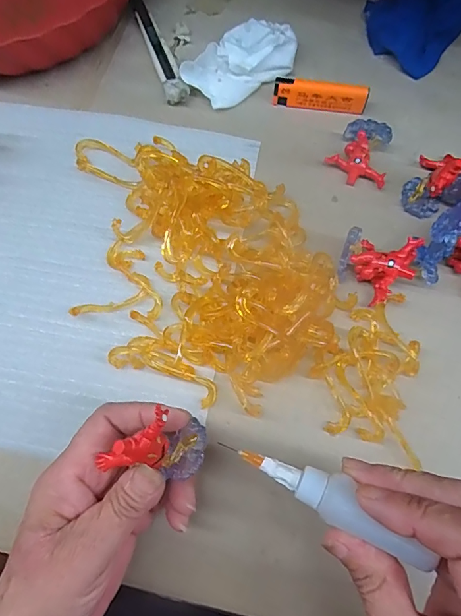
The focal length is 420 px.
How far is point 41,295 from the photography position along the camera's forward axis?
0.31 metres

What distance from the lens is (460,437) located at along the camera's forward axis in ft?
0.91

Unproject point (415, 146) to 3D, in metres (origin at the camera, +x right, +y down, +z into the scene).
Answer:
(0.160, -0.139, 0.366)

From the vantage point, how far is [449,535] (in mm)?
156

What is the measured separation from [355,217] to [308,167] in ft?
0.20

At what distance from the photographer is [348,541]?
18.8cm

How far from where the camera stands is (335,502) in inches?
7.51

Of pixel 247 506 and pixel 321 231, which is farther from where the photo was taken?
pixel 321 231

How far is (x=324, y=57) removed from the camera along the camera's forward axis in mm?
403

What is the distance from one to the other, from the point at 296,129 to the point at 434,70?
0.15m

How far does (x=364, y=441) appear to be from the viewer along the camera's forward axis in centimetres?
27.3

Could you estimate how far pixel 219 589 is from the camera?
26.2cm

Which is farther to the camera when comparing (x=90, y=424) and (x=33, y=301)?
(x=33, y=301)

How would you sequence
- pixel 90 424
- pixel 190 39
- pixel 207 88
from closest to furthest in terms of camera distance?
pixel 90 424 < pixel 207 88 < pixel 190 39

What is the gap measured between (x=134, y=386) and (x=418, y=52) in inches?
15.08

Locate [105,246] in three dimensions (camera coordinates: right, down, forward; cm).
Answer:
(-9.6, -4.7, 32.6)

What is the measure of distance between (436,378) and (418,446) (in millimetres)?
50

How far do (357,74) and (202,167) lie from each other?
191 millimetres

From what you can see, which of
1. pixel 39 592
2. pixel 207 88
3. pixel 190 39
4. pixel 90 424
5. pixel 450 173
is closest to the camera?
pixel 39 592

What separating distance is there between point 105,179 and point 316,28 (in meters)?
0.26

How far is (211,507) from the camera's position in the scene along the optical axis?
0.27 metres

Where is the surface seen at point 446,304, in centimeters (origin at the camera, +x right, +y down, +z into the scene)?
(15.8, -0.3, 31.2)
